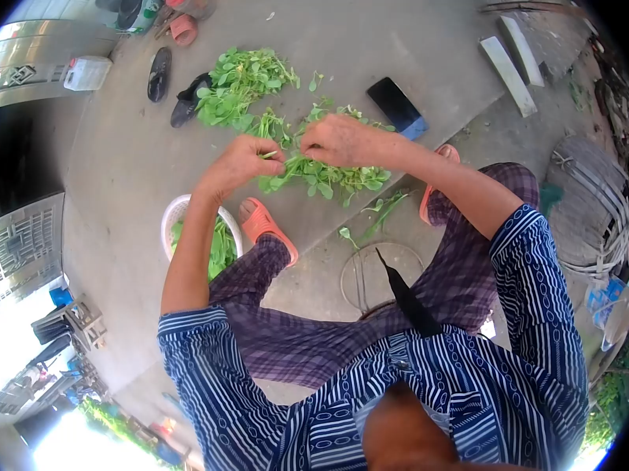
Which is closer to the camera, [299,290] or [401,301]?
[401,301]

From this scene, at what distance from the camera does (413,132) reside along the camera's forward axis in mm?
514

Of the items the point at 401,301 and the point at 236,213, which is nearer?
the point at 401,301

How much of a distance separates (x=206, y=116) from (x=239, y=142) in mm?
400

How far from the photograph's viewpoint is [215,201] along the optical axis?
27.3cm

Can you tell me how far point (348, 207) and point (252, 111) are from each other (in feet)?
1.22

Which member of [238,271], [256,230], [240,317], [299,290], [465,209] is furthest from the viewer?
[299,290]

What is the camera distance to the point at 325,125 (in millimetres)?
267

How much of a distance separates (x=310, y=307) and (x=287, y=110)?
0.63 meters

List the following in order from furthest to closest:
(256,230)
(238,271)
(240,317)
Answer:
(256,230) → (238,271) → (240,317)

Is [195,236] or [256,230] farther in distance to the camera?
[256,230]

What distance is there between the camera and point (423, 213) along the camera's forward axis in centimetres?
63.0

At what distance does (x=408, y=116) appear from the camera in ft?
1.65

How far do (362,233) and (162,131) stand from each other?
0.73 metres

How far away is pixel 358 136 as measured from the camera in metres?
0.26

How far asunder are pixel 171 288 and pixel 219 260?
38.4cm

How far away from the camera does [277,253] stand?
606 mm

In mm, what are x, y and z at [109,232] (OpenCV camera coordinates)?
(-984, -25, 849)

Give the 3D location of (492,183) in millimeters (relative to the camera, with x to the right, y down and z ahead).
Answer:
(198, -59, 208)

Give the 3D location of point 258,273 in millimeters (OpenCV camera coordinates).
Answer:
(-118, 81, 494)

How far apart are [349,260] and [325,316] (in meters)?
0.24

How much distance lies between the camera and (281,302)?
2.741 feet

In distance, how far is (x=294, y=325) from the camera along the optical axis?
0.40 meters
